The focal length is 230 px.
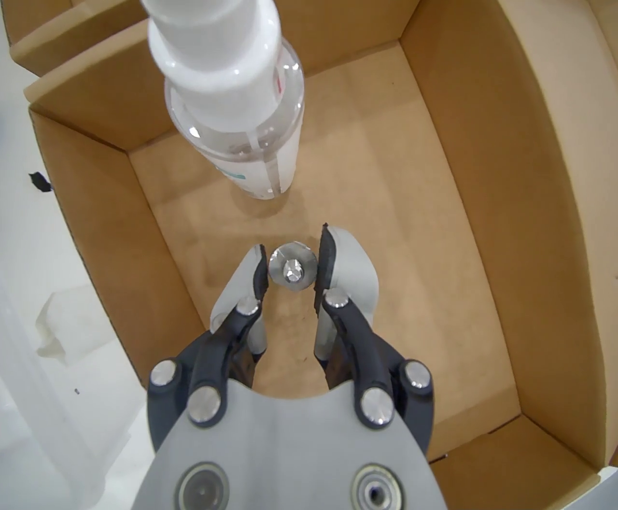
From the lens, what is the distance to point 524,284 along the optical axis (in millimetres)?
134

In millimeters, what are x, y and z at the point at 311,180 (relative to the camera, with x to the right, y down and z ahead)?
(7, -43, 154)

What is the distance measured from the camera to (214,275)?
15.6cm

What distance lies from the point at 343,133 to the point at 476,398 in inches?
8.84

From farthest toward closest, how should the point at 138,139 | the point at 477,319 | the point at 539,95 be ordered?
the point at 477,319
the point at 138,139
the point at 539,95

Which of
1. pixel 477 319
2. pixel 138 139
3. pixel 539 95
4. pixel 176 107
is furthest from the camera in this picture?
pixel 477 319

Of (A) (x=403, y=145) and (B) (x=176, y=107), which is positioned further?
(A) (x=403, y=145)

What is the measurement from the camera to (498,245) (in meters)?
0.142

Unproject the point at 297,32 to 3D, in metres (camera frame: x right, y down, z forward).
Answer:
(-0.001, -0.111, 0.114)

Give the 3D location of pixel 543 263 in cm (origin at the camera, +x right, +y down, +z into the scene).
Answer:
(13.7, 1.1, 11.8)

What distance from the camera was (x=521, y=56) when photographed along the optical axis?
8.9 cm

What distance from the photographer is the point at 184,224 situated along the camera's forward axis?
15.4cm

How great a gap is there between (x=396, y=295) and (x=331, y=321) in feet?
0.307

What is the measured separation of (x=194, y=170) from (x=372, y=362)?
0.151 metres

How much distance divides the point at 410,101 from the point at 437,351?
179 millimetres

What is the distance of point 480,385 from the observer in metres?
0.167

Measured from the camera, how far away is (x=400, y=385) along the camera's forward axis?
0.067 metres

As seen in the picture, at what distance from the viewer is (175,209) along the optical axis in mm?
153

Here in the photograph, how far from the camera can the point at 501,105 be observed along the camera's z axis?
0.107 meters

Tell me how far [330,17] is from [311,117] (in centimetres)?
5.2

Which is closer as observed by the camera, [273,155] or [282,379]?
[273,155]

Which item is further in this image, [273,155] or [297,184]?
[297,184]

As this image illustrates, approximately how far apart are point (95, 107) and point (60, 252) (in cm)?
11.6
